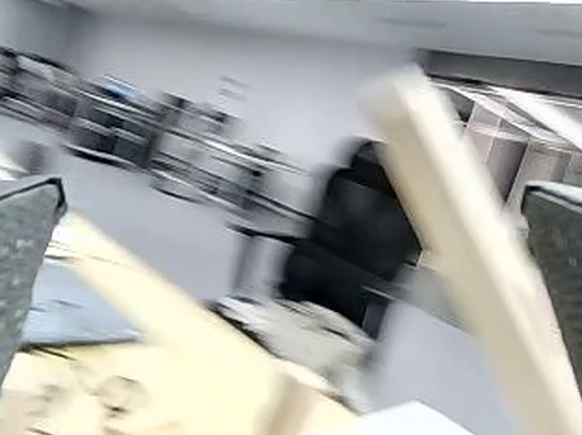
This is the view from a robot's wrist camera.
I need the actual distance from point (568, 316) to point (573, 259), not the on-screen one. Use centimetres. -> 0.9 cm.
Calculate the distance from point (538, 218) to point (564, 238). Use centimetres. -> 0.9 cm.
how far away is point (573, 259) from the camera in this shot
Use centimetres. -> 8.0 cm.
Please tell me the depth of point (568, 316) as seen from the camera. Use centimetres. -> 8.2 cm.
Tell me the distance from the camera to point (538, 218). Use centimetres. -> 9.0 cm.
So how far away from us is point (564, 238) in this picture in centimetres? -> 8.2 cm.
